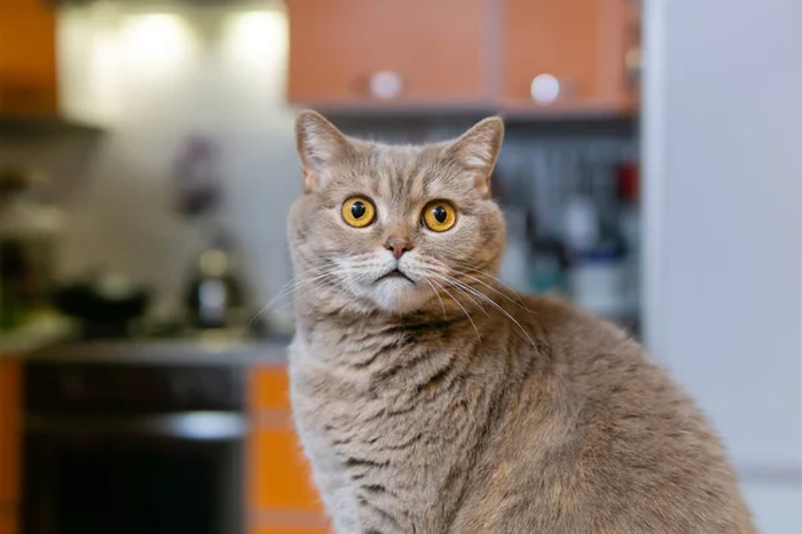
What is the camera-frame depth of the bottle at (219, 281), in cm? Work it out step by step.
Edges: (217, 236), (240, 324)
Actual span across the view ≈ 26.8 cm
Span in the image = √((240 − 217)² + (324 − 236)²) = 91 px
Focal length ≈ 870 px
Depth = focal length × actual span / span in the image = 870 × 26.8 / 91 = 256.2 cm
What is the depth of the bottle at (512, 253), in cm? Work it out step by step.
Edges: (515, 205), (515, 289)
Actual span across the view ≈ 23.5 cm
Span in the image = 289 − 205 = 84 px
Depth = focal length × actual span / span in the image = 870 × 23.5 / 84 = 243.4 cm
